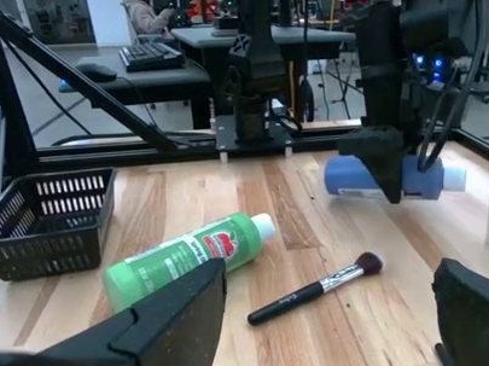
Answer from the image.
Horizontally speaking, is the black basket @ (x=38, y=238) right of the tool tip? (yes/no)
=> no
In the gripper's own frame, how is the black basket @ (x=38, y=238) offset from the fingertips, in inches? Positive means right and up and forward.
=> -9.3, -3.6, 8.6
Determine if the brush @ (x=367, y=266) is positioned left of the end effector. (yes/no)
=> no
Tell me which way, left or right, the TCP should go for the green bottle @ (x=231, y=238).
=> left
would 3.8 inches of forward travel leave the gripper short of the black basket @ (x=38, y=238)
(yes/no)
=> yes
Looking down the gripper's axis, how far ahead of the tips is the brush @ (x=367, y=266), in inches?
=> 9.0
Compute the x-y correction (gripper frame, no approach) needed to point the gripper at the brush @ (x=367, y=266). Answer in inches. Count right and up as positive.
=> 2.4, -4.9
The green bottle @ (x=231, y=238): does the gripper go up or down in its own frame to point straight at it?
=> down
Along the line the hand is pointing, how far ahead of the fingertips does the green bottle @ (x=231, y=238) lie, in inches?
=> 9.0
